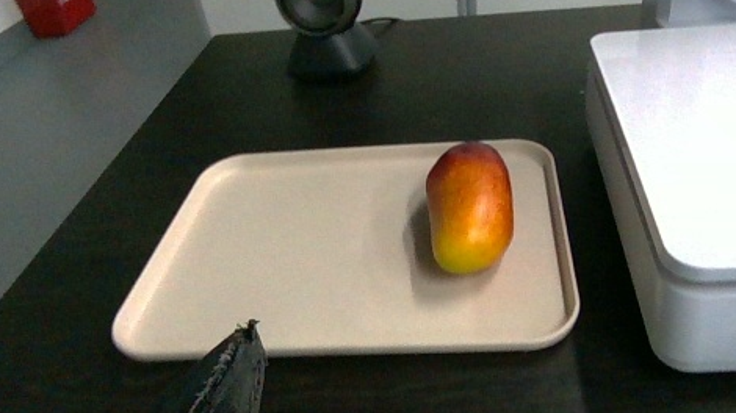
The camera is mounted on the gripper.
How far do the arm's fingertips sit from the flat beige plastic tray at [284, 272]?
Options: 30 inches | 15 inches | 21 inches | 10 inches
15 inches
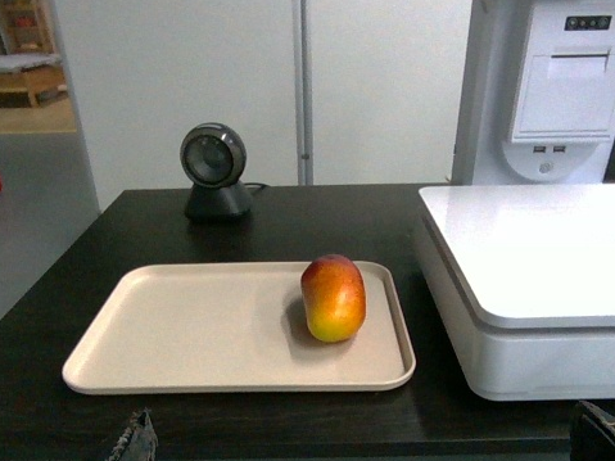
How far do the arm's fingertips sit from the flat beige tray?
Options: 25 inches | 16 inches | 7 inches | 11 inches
16 inches
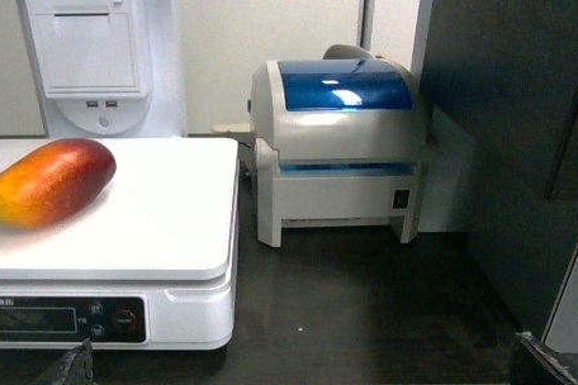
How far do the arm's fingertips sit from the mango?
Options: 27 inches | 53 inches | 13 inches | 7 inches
13 inches
